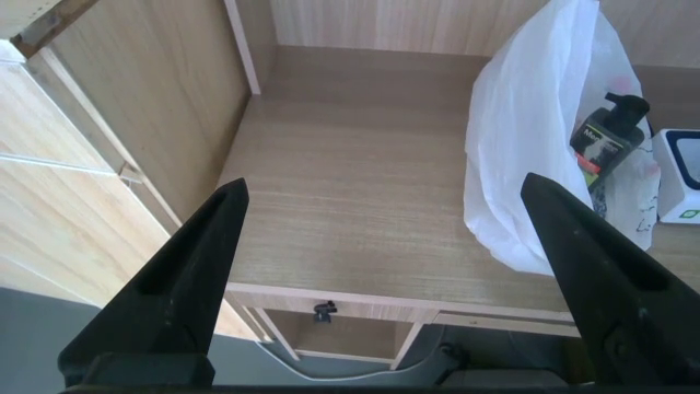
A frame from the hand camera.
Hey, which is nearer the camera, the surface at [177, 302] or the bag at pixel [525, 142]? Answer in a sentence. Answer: Pretty sure it's the surface at [177, 302].
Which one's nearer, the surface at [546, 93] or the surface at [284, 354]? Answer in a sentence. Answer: The surface at [546, 93] is nearer.
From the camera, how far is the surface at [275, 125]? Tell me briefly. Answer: Looks like 548 mm.
